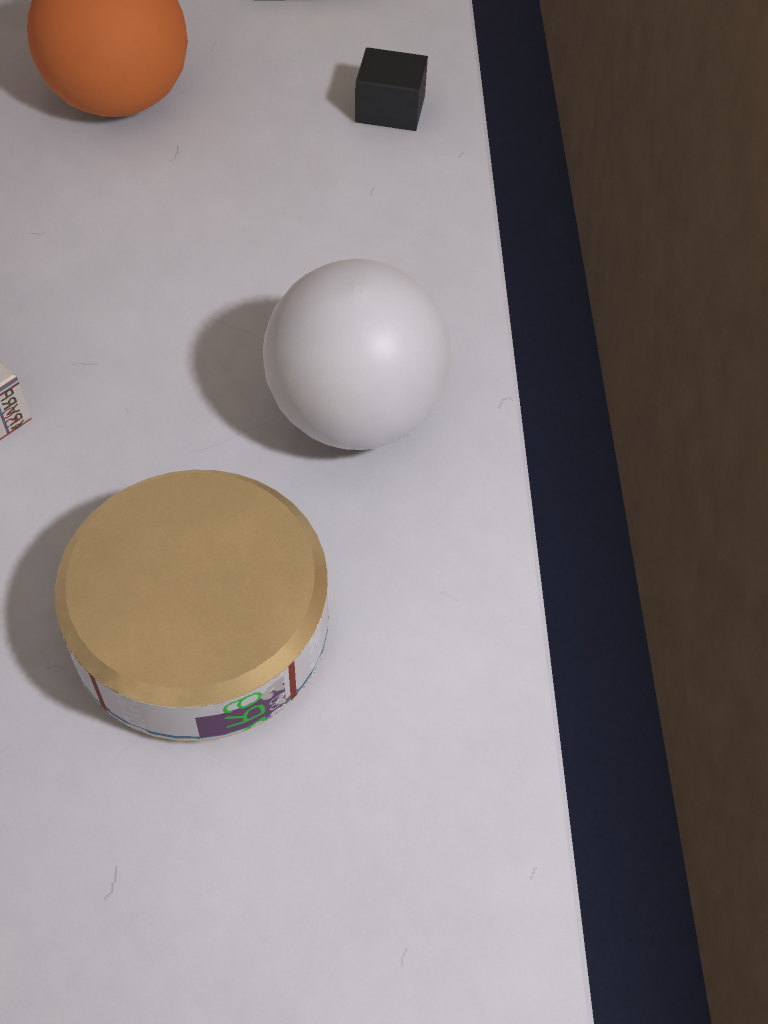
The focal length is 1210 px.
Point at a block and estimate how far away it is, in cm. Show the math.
Location: (390, 89)
Endpoints: (384, 126), (395, 51)
Size in pixels = √((395 − 384)² + (126 − 51)²) = 76 px
Physical size ≈ 3.2 cm
Distance from the camera = focal length × physical size ÷ size in pixels = 1210 × 3.2 ÷ 76 = 50.9 cm
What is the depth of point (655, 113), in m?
1.27
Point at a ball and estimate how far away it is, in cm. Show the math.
Location: (357, 354)
Endpoints: (357, 259), (357, 449)
Size in pixels = 449 − 259 = 190 px
Physical size ≈ 6.5 cm
Distance from the camera = focal length × physical size ÷ size in pixels = 1210 × 6.5 ÷ 190 = 41.4 cm
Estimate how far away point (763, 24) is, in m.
0.96
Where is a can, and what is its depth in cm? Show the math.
Location: (194, 604)
Endpoints: (55, 605), (328, 605)
Size in pixels = 328 − 55 = 273 px
Physical size ≈ 8.4 cm
Distance from the camera = focal length × physical size ÷ size in pixels = 1210 × 8.4 ÷ 273 = 37.2 cm
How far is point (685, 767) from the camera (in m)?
1.19
